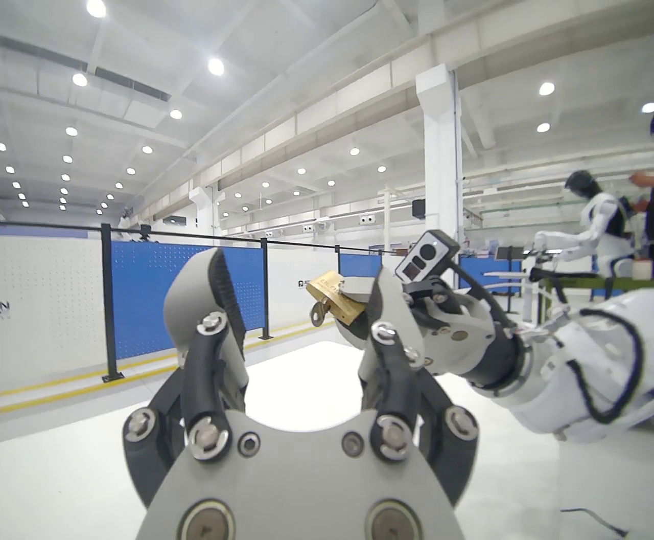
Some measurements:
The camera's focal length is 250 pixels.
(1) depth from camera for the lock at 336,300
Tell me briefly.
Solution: The lock at 336,300 appears at a camera distance of 18.7 cm.
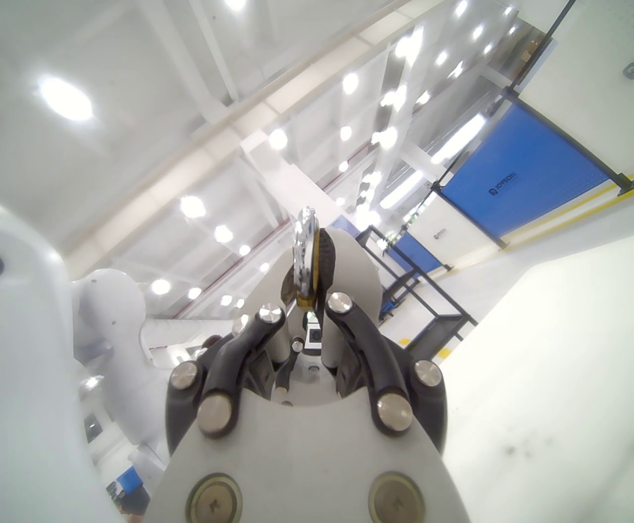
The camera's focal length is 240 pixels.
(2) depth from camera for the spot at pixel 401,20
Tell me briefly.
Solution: The spot at pixel 401,20 appears at a camera distance of 257.3 cm.
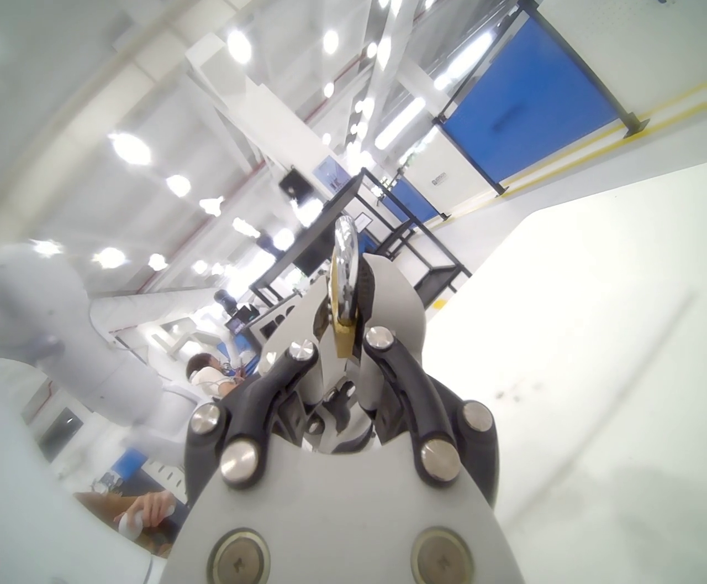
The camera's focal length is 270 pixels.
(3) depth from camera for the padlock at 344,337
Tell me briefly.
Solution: The padlock at 344,337 appears at a camera distance of 10.7 cm.
